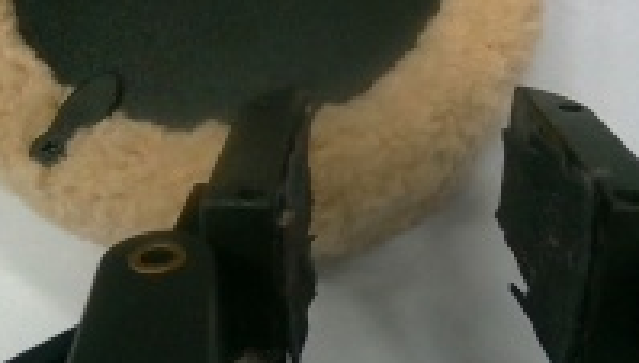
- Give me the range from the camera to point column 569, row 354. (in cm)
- Roughly 8.0 cm.
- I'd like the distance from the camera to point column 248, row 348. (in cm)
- Somewhere near 7.9 cm.
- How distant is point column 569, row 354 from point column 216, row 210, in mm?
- 43 mm or so.
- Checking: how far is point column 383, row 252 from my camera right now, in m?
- 0.142 m.
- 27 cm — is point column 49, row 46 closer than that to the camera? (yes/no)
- yes
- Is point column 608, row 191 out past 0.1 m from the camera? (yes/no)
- no
